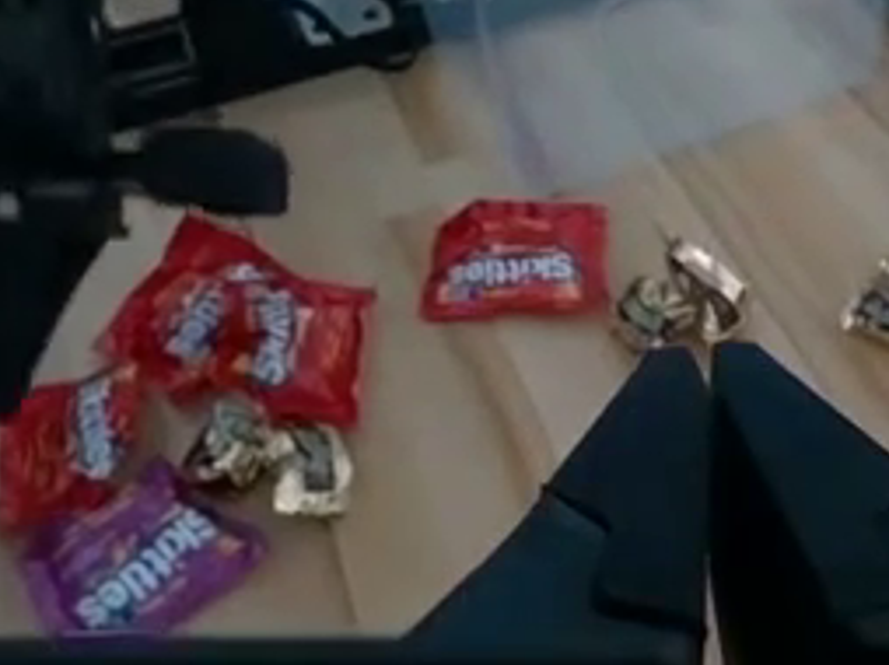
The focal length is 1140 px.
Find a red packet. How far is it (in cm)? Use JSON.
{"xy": [519, 260], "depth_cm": 52.7}
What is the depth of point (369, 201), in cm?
57.6
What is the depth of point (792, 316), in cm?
50.5
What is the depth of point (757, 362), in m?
0.099
